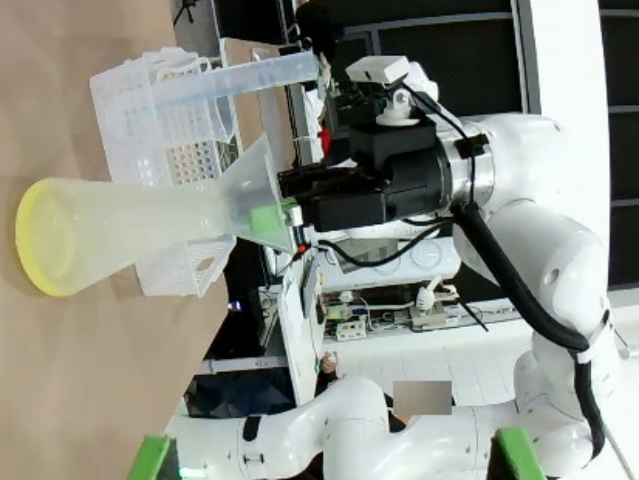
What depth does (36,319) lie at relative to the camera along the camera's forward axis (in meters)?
0.43

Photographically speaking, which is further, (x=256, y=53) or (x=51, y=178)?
(x=256, y=53)

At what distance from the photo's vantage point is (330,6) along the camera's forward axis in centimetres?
453.6

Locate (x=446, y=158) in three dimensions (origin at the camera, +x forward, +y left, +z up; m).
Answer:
(0.479, -0.110, 0.072)

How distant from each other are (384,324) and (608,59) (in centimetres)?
318.8

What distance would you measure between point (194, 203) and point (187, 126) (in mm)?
349

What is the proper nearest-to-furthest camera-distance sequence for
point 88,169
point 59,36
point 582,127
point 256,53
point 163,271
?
point 59,36
point 88,169
point 163,271
point 256,53
point 582,127

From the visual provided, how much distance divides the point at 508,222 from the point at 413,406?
7.228ft

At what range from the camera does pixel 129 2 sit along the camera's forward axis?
704 millimetres

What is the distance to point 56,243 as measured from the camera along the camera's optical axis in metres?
0.42

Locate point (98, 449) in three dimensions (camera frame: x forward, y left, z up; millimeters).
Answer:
(484, 215, -198)

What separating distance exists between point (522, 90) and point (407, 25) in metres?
1.14

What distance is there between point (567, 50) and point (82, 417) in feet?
15.25

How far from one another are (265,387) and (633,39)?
4.07 meters

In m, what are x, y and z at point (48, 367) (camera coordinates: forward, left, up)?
(0.432, 0.232, -0.105)

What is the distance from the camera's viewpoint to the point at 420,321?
16.634ft

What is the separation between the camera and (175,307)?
750 millimetres

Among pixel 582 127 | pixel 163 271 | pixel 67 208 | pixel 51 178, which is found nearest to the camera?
pixel 67 208

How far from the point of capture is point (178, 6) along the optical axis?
149.99 inches

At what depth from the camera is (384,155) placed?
0.47m

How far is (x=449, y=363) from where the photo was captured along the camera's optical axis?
4.69 meters

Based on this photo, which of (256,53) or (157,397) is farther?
(256,53)

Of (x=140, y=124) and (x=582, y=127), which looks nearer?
(x=140, y=124)
